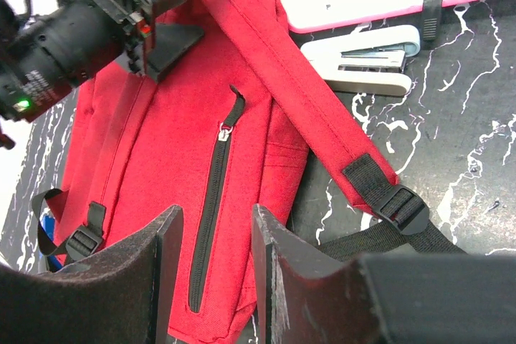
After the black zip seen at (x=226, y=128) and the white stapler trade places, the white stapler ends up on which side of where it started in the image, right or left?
left
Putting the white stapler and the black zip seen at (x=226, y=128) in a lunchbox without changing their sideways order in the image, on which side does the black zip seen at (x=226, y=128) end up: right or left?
left
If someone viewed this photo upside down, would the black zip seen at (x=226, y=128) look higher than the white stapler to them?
yes
